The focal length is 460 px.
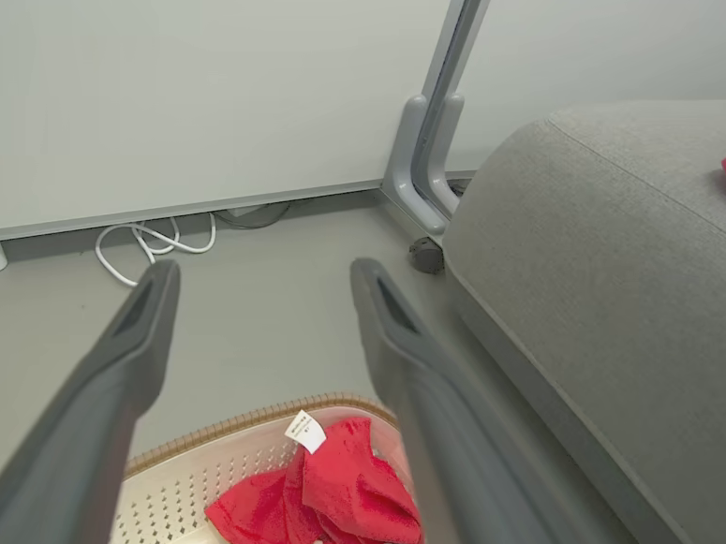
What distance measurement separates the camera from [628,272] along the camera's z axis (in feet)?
1.450

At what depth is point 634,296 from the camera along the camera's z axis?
1.443 feet

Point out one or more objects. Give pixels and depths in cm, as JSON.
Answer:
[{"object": "basket", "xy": [185, 487], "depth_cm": 37.5}]

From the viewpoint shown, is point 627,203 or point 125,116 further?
point 125,116

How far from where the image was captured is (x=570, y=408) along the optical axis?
20.00 inches

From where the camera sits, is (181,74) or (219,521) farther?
(181,74)

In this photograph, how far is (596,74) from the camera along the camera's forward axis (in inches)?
36.43

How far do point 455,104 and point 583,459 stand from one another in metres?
0.559

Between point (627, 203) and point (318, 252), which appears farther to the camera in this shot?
point (318, 252)

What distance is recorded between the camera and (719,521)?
403 millimetres

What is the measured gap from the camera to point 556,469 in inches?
23.28

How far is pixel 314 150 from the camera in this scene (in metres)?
0.728

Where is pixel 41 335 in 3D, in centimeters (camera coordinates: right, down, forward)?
(-41.8, 8.7, 53.9)

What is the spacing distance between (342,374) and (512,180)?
1.045 ft

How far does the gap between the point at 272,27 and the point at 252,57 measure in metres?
0.045

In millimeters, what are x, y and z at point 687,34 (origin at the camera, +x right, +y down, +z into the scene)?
(640, -474, 966)

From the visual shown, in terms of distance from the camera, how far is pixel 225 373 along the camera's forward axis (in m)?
0.575

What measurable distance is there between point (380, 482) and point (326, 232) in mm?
510
